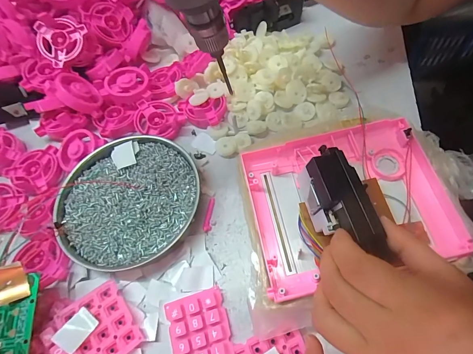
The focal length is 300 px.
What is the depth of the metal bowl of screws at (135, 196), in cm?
29.5
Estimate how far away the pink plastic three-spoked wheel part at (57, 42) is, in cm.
33.8
